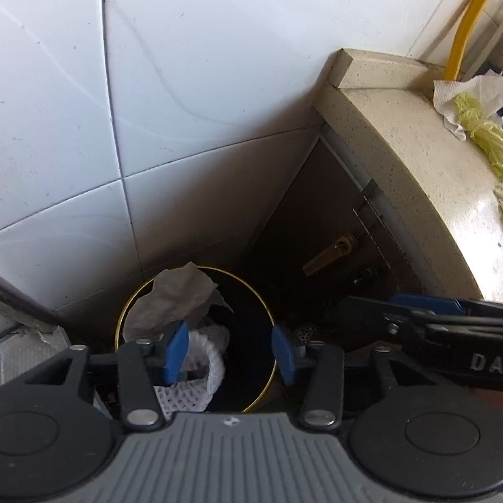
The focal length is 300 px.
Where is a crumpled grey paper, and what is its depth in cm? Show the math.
Position in the image: (176, 301)
Edge pixels: (126, 315), (216, 287)
Size in pixels = √((216 − 126)² + (315 − 287)²) = 94 px
Real size ≈ 14.0 cm
Distance from the camera = focal length × real size / size in pixels = 300 × 14.0 / 94 = 44.7 cm
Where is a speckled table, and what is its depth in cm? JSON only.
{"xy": [426, 147], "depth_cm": 24.9}
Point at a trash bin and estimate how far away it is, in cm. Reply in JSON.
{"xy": [261, 301], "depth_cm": 44.0}
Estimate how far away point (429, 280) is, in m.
0.252
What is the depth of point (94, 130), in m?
0.188
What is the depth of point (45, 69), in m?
0.124
